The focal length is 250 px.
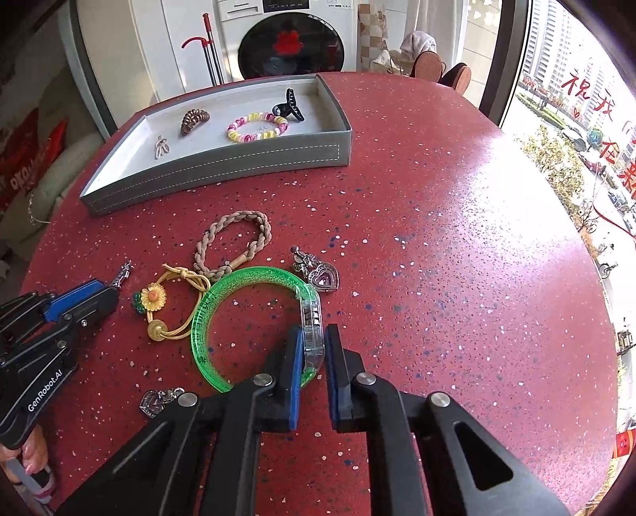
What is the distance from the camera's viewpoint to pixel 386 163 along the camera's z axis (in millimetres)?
205

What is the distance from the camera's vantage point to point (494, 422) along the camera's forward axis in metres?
0.094

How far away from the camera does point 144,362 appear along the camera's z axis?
0.123 m

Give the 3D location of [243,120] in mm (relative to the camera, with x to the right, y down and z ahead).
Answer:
(-81, -182, 245)

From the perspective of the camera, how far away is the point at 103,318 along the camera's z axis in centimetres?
13.8

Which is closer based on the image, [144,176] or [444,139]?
[144,176]

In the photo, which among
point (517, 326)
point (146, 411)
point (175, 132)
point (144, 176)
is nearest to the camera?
point (146, 411)

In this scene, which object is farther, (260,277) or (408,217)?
(408,217)

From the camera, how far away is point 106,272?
160 mm

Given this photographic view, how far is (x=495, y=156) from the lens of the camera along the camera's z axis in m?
0.222

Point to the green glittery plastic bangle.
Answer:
(254, 317)

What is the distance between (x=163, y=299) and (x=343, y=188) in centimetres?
15.8

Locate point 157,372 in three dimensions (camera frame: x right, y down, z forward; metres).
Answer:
(-0.096, 0.063, 0.120)

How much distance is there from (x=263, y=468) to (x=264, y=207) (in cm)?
17.4

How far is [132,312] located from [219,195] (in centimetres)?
11.9

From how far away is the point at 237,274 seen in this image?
0.472ft

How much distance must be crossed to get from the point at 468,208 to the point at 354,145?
0.126 m

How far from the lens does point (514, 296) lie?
0.439ft
